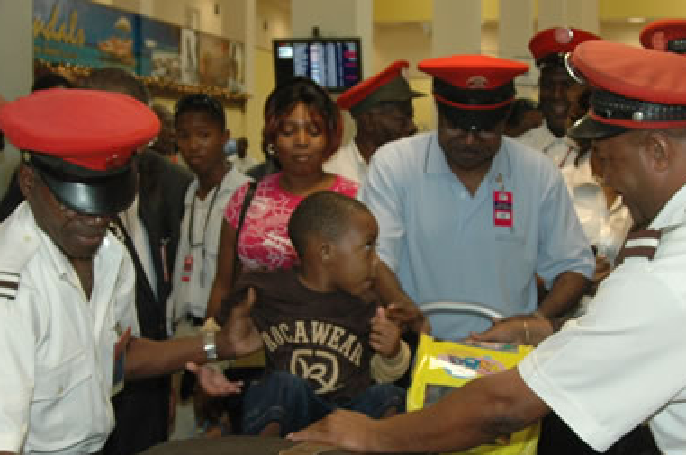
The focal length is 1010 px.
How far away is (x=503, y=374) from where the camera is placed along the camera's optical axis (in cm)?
197

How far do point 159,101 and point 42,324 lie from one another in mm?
12646

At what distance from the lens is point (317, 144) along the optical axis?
389 centimetres

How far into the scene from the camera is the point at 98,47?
40.4 feet

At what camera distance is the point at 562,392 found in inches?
74.4

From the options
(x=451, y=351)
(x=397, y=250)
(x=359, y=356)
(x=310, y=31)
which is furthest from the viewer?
(x=310, y=31)

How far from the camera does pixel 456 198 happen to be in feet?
11.4

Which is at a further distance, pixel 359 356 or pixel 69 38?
pixel 69 38

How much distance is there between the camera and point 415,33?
23877 mm

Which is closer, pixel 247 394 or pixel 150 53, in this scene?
pixel 247 394

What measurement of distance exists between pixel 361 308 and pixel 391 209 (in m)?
0.69

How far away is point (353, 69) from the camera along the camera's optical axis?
24.3ft

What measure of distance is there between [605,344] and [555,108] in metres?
3.45

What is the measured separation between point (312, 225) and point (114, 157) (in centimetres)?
91

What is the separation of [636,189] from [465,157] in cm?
127

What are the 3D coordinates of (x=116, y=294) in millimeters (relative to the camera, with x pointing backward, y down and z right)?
(-2448, 162, -550)

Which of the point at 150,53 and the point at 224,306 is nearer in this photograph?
the point at 224,306

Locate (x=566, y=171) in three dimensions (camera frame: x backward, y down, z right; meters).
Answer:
(-4.90, -0.27, 1.08)

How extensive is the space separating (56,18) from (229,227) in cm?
836

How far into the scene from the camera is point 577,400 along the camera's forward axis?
1.88 metres

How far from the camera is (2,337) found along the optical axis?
6.53 ft

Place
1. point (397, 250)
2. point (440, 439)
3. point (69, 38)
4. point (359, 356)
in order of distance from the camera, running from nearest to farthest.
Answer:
1. point (440, 439)
2. point (359, 356)
3. point (397, 250)
4. point (69, 38)

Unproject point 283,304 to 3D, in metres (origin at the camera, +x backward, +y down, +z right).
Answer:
(-2.85, 0.22, -0.17)
